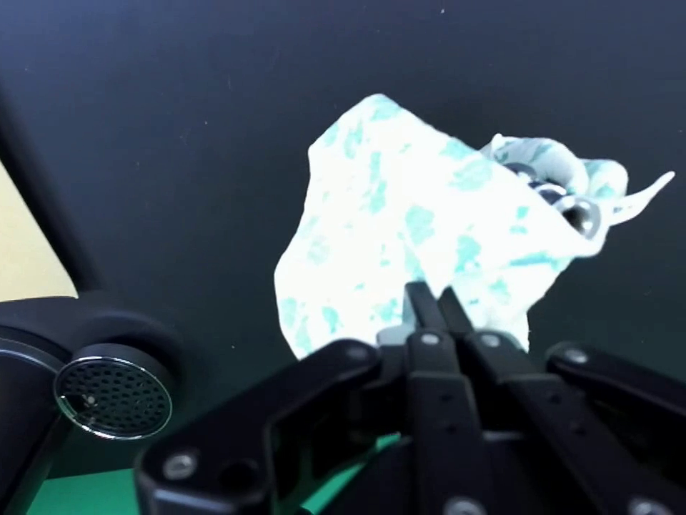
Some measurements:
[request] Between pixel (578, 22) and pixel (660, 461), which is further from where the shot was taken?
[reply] pixel (578, 22)
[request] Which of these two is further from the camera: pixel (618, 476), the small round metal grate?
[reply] small round metal grate
